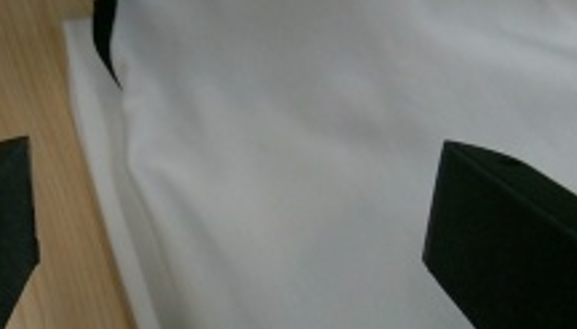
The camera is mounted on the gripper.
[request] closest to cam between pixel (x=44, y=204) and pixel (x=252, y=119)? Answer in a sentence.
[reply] The nearer to the camera, of pixel (x=44, y=204) and pixel (x=252, y=119), is pixel (x=44, y=204).
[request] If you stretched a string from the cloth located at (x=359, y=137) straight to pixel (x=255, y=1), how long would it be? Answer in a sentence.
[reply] The 3D distance between the cloth located at (x=359, y=137) and pixel (x=255, y=1) comes to 6.7 cm.
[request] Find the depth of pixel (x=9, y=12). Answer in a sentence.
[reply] The depth of pixel (x=9, y=12) is 19.9 cm.
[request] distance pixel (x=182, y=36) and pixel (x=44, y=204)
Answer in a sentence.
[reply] In the real scene, pixel (x=182, y=36) and pixel (x=44, y=204) are separated by 7.9 cm, point to point.
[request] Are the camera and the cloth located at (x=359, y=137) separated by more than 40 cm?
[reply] No.
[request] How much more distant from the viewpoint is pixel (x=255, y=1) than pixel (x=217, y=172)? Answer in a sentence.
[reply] Behind pixel (x=217, y=172), at a greater camera distance, sits pixel (x=255, y=1), by 3.7 cm.
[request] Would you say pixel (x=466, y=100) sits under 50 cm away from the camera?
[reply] Yes.
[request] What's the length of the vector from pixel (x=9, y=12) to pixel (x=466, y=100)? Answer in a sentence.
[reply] A string stretched from pixel (x=9, y=12) to pixel (x=466, y=100) would measure 16.7 cm.
